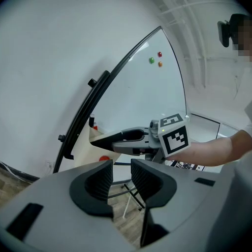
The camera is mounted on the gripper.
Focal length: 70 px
Prompt: i need the depth for the box at (94,136)
Reply in plain English.
Response: The camera sees the box at (94,136) at a depth of 0.188 m.

Prompt: What distance is the spot at pixel (127,98) from the camera at? Reply in plain English.
Response: The estimated depth of the spot at pixel (127,98) from the camera is 0.282 m.

Prompt: I'd like the distance from the camera to the spot at pixel (140,191). Reply in plain English.
Response: The camera sees the spot at pixel (140,191) at a depth of 0.077 m.

Prompt: Can you tell if the spot at pixel (162,162) is more than 0.078 m away from the camera? (yes/no)
Response: yes

Prompt: In this picture, how far from the camera is the spot at pixel (121,179)? Reply in plain English.
Response: The range from the camera to the spot at pixel (121,179) is 1.122 m.

Prompt: Estimate the true distance between the box at (94,136) and the spot at pixel (121,179). Reply in plain English.
Response: The estimated distance from the spot at pixel (121,179) to the box at (94,136) is 1.293 m.

Prompt: depth from camera for the spot at pixel (167,149)
Reply in plain English.
Response: In camera coordinates, the spot at pixel (167,149) has a depth of 0.143 m.

Prompt: the camera and the spot at pixel (85,139) more than 0.34 m apart? (yes/no)
Response: no

